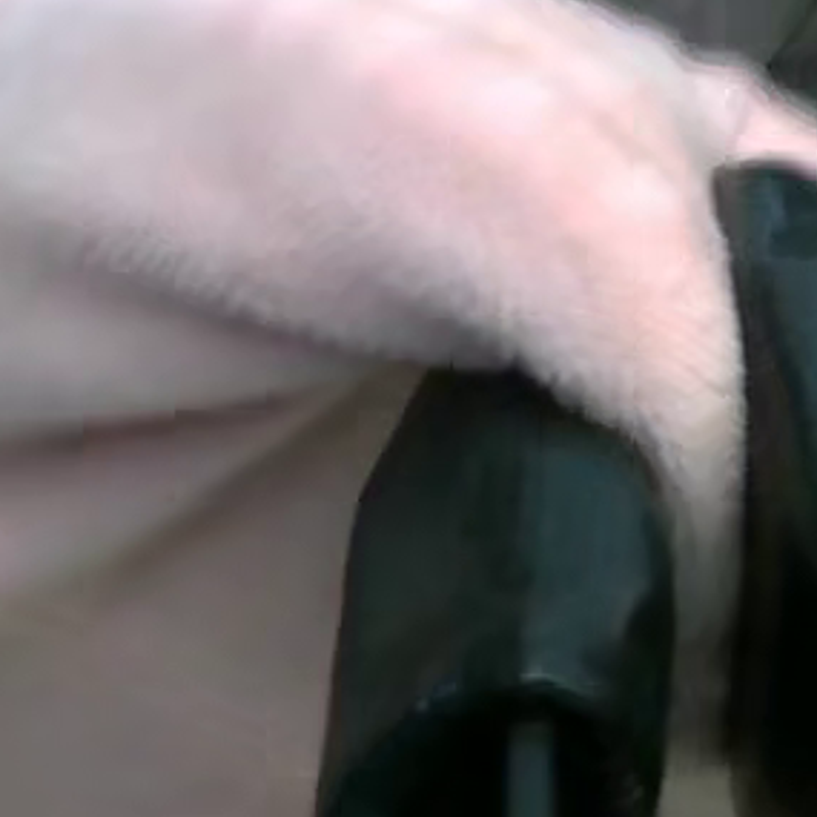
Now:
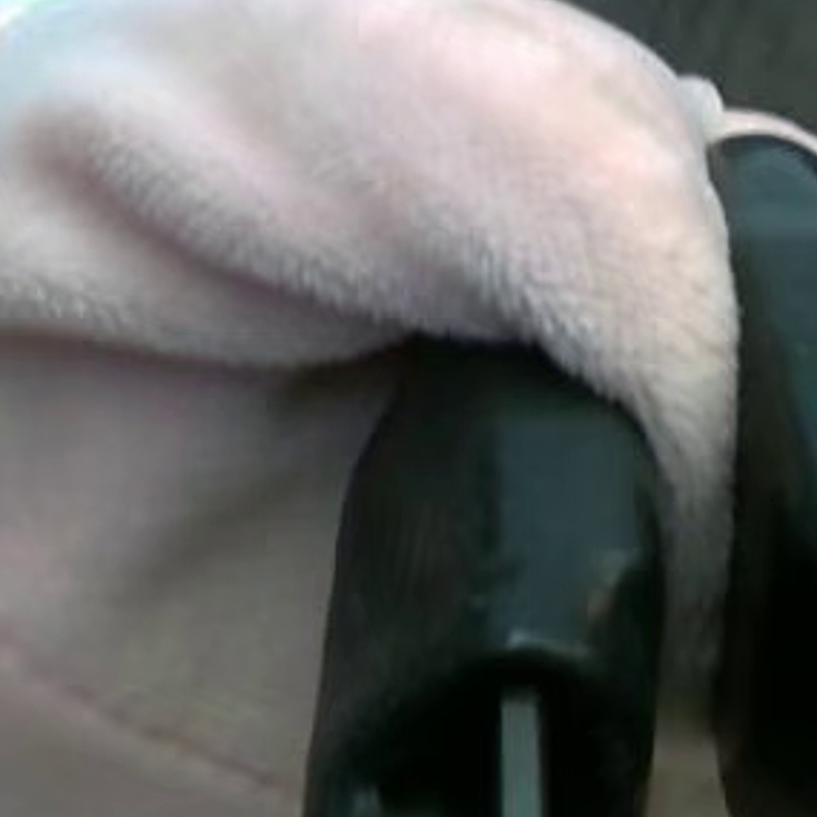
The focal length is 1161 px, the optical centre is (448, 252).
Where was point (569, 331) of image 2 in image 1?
moved
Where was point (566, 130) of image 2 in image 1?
moved
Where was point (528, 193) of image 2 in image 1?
moved
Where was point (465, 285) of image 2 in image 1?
moved
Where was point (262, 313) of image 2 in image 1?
moved
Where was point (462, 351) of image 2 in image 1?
on the gripper
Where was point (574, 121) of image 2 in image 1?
moved
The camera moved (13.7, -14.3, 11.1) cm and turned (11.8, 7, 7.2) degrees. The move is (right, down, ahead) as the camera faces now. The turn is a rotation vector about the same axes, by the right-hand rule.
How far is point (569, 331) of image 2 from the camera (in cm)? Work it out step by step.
Match in image 1: it moved, so can't triangulate
Depth by eye ≈ 5.9 cm
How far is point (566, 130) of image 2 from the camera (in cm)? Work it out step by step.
Match in image 1: it moved, so can't triangulate
Depth by eye ≈ 6.3 cm
